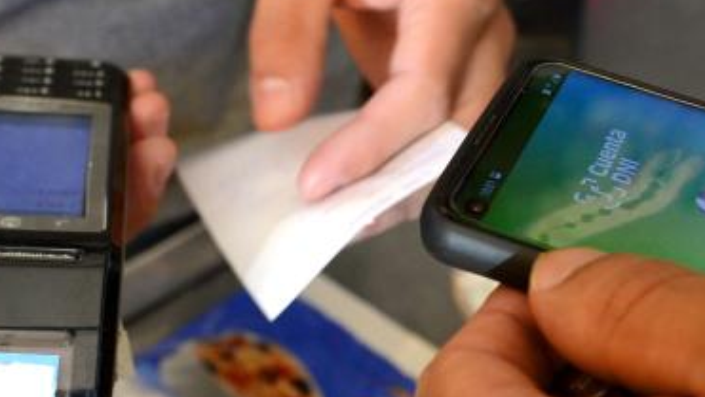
The printed receipt paper located at column 280, row 209 lies at roughly 0.48 m from the camera.
